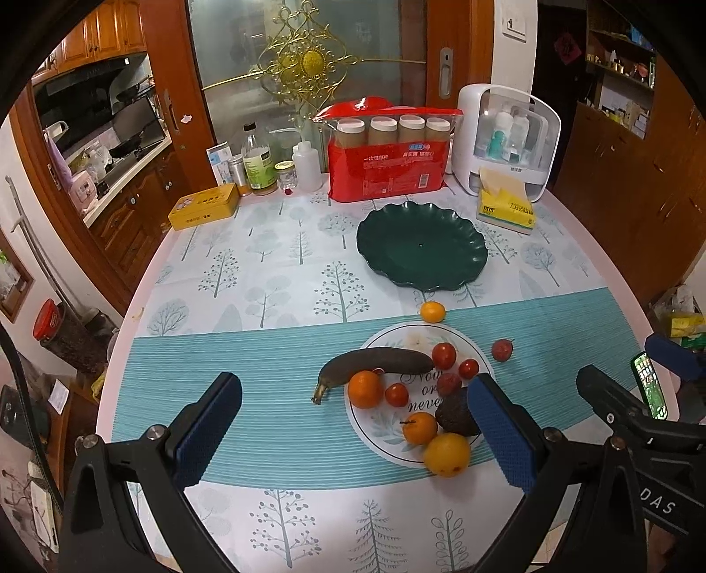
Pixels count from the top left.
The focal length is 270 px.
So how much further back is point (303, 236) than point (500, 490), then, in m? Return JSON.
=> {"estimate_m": 0.298}
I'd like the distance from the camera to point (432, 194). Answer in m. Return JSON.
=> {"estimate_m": 0.612}
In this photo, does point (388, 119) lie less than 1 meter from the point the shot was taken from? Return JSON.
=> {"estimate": true}
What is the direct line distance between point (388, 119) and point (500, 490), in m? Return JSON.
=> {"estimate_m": 0.649}
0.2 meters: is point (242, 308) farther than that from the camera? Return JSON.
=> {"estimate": true}
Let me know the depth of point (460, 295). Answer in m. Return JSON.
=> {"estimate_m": 0.414}
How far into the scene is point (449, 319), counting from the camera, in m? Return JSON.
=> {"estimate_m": 0.389}
